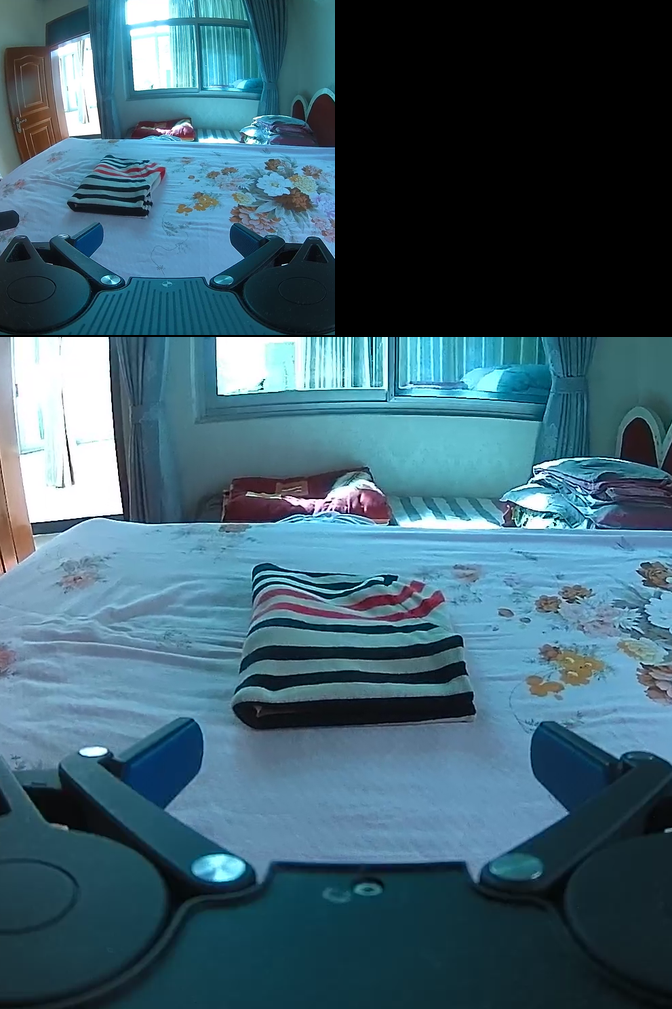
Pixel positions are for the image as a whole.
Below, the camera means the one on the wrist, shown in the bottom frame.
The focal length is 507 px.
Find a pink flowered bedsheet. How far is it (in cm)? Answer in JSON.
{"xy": [76, 646], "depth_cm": 53.5}
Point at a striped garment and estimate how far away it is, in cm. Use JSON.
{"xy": [355, 650], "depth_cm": 49.5}
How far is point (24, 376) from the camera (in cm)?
323.8
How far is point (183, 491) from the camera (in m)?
2.210
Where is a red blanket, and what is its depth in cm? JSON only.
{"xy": [307, 494], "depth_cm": 201.9}
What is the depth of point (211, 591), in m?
0.691
